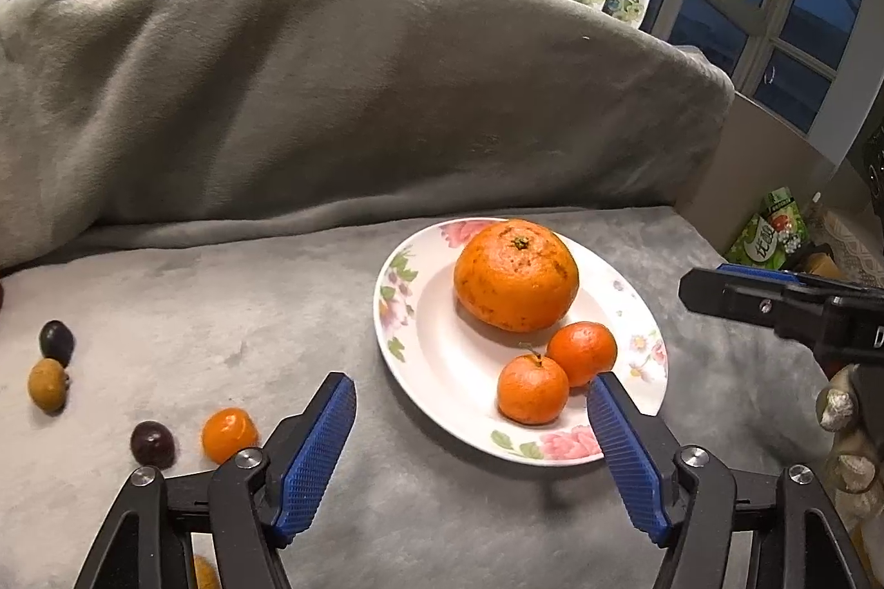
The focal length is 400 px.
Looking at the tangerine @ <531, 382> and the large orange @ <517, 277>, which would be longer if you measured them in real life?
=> the large orange
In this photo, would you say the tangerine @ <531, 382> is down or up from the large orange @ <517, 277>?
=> down
